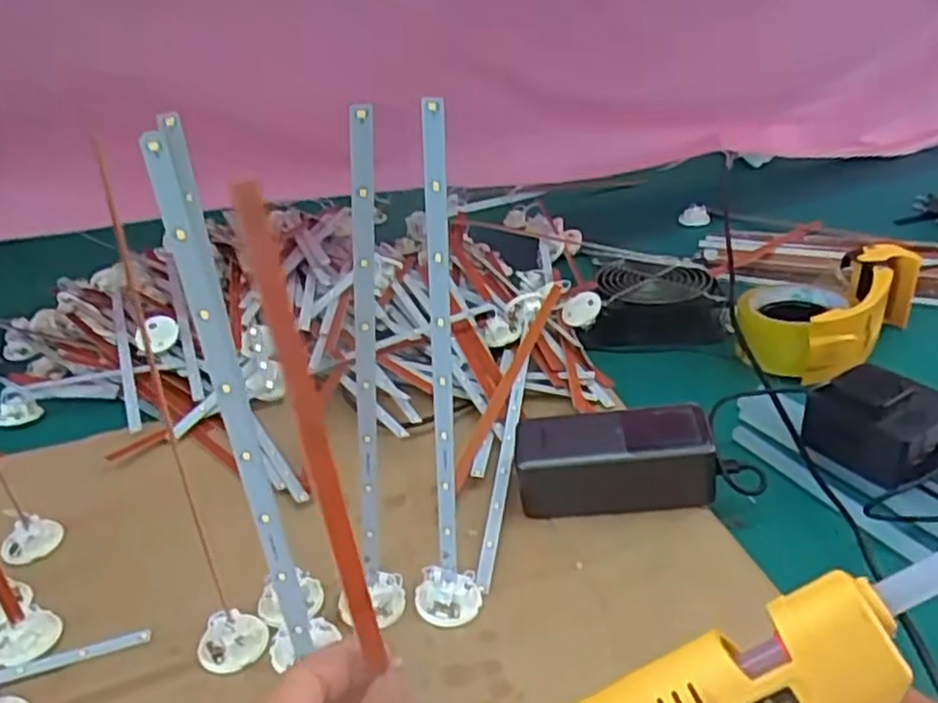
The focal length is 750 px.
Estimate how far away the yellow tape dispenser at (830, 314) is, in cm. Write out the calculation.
Edge pixels: (739, 329), (923, 261)
True size ≈ 17.5 cm
Size in the image = √((923 - 739)² + (329 - 261)²) = 196 px
Distance from the camera = focal length × true size / size in the image = 750 × 17.5 / 196 = 67.0 cm
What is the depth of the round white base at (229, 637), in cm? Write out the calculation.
Edge pixels: (198, 641), (268, 641)
True size ≈ 4.0 cm
Size in the image = 268 - 198 = 70 px
Distance from the camera = focal length × true size / size in the image = 750 × 4.0 / 70 = 42.9 cm
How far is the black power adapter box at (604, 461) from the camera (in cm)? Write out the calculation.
Edge pixels: (515, 471), (716, 453)
True size ≈ 13.6 cm
Size in the image = √((716 - 515)² + (471 - 453)²) = 202 px
Distance from the camera = focal length × true size / size in the image = 750 × 13.6 / 202 = 50.5 cm
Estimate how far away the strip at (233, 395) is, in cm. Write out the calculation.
Edge pixels: (157, 121), (301, 655)
True size ≈ 24.3 cm
Size in the image = √((301 - 157)² + (655 - 121)²) = 553 px
Distance from the camera = focal length × true size / size in the image = 750 × 24.3 / 553 = 33.0 cm
